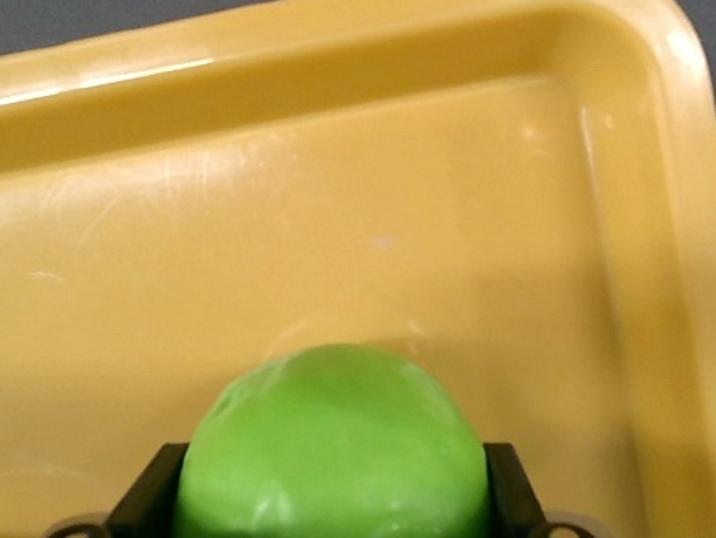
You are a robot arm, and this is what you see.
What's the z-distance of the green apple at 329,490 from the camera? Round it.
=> About 12 cm.
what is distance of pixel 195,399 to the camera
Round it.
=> About 19 cm.
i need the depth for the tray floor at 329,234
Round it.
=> About 18 cm.
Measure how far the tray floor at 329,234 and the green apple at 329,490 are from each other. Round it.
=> About 8 cm.
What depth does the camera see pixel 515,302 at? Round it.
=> About 18 cm.
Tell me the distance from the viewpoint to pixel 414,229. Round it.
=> About 18 cm.
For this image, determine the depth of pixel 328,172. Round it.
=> About 18 cm.
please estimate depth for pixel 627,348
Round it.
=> About 18 cm.
